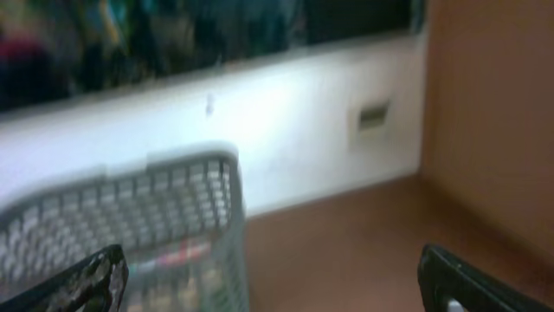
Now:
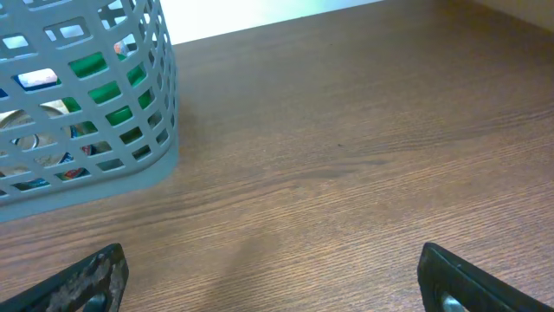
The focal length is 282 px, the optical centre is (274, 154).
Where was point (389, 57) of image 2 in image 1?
[382, 243]
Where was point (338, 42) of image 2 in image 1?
[347, 225]
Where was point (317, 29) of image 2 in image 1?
[331, 210]
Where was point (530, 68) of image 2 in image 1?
[476, 260]
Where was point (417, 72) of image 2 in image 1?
[401, 259]
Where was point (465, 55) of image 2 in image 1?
[434, 244]
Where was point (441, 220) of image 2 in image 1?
out of view
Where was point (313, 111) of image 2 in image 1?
[332, 294]
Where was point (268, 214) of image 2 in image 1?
out of view
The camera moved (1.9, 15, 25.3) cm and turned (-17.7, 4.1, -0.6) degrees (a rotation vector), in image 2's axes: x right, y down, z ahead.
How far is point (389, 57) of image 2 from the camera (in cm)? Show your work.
Same point in image 1: (382, 243)
Lens distortion: small
Without the rotation = (382, 243) rotated by (17.7, -4.1, 0.6) degrees = (355, 153)
Parallax in y = 153 − 57 = 96 px
Pixels from centre = 153 − 154 = -1 px
Depth = (focal length × move down − pixels from centre × move ahead) / parallax = (282 × 15 − (-1) × 25.3) / 96 = (4230 − (-25.3)) / 96 = 4255.3 / 96 = 44.3 cm
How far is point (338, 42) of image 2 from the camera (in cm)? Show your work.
Same point in image 1: (347, 225)
Lens distortion: small
Without the rotation = (347, 225) rotated by (17.7, -4.1, 0.6) degrees = (324, 137)
Parallax in y = 137 − 42 = 95 px
Pixels from centre = 137 − 154 = -17 px
Depth = (focal length × move down − pixels from centre × move ahead) / parallax = (282 × 15 − (-17) × 25.3) / 95 = (4230 − (-430.1)) / 95 = 4660.1 / 95 = 49.1 cm
